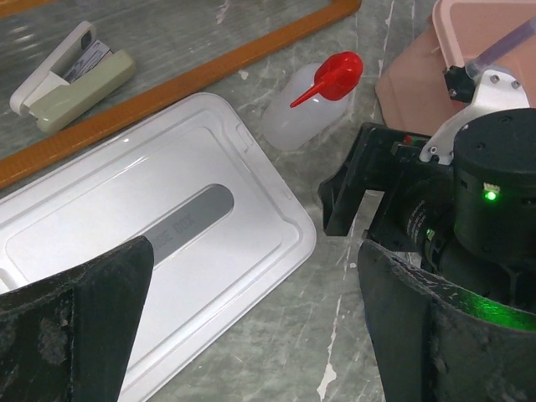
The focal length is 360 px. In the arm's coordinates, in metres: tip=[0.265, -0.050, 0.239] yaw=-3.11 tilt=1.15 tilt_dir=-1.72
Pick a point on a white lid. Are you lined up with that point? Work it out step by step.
White lid: at (132, 226)
Where the gripper would land if lowered straight down: (176, 268)
Gap right in the picture ~ -0.043 m
Gap up in the picture ~ 0.037 m
Picture right, in the arm's axes = (cos(yaw), sin(yaw)) = (cos(-3.11), sin(-3.11)) = (-1.000, -0.032)
Picture up, in the arm's axes = (-sin(yaw), cos(yaw)) = (0.032, -1.000)
Move = gap right * picture right + gap up * picture up = -0.043 * (-1.000, -0.032) + 0.037 * (0.032, -1.000) = (0.044, -0.036) m
Goal = tip + move = (0.265, -0.050) + (0.044, -0.036) = (0.309, -0.086) m
Distance to move = sqrt(0.044**2 + (-0.036)**2) = 0.057 m
Lined up (within 0.02 m)? 0.057 >= 0.02, so no
